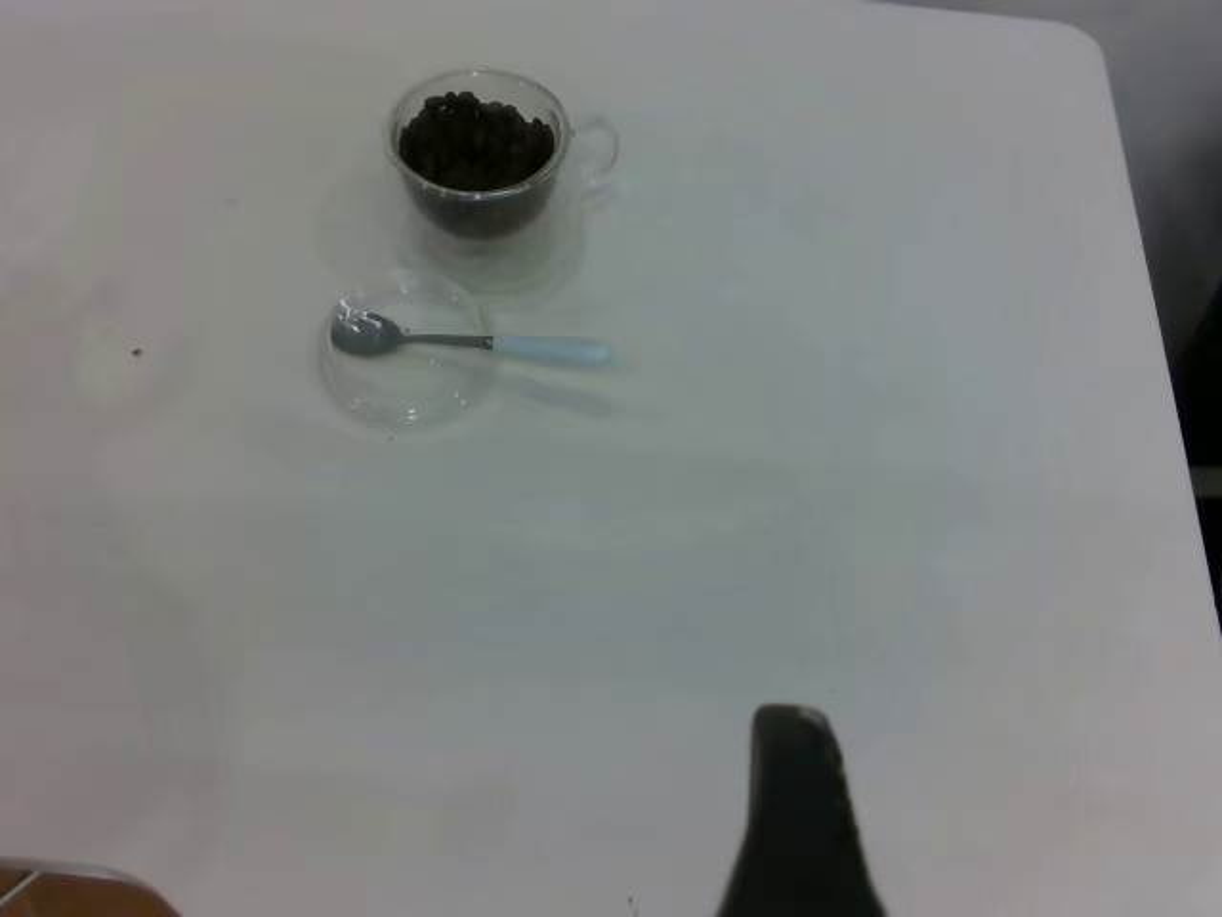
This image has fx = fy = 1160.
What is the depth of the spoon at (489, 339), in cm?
56.9
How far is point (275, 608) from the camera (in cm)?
49.3
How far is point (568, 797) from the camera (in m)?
0.457
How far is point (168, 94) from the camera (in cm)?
65.2
